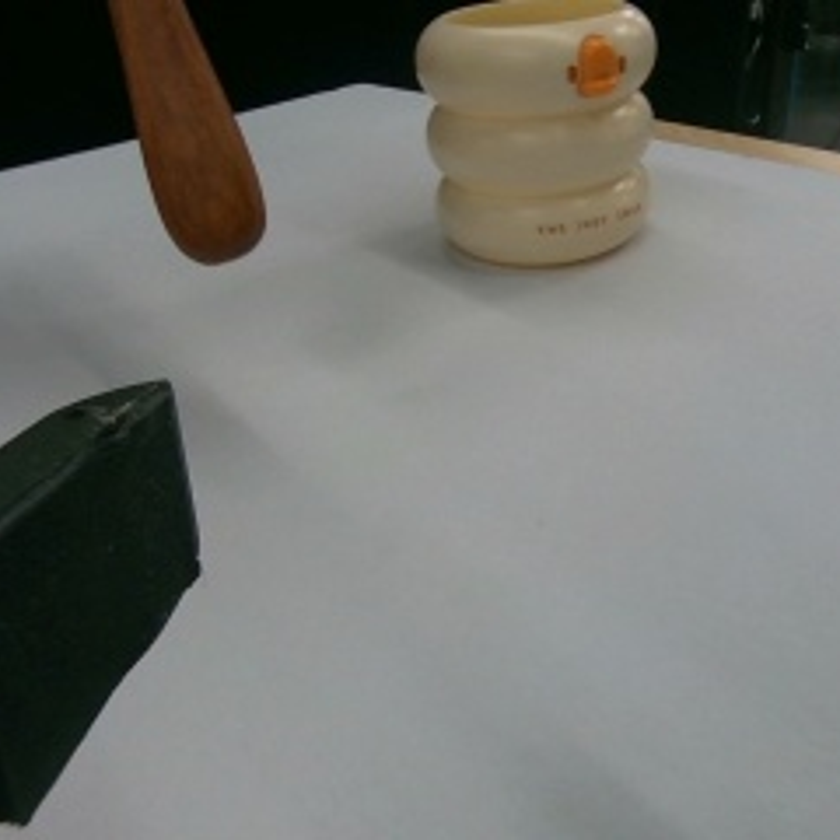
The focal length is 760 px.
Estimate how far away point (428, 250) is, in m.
0.372
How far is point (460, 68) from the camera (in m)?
0.300
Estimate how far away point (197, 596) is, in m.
0.198
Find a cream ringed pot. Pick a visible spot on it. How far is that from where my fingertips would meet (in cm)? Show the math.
Where the fingertips would meet: pixel (573, 463), depth ≈ 11.2 cm
Cream ringed pot: pixel (537, 134), depth ≈ 30.7 cm
Ahead = object depth - fingertip depth = 30.7 - 11.2 = 19.5 cm
Right of the fingertips ≈ 0.1 cm
Down from the fingertips ≈ -12.2 cm
Straight-line distance = sqrt(ahead^2 + right^2 + down^2) = sqrt(19.5^2 + 0.1^2 + (-12.2)^2) = 23.0 cm
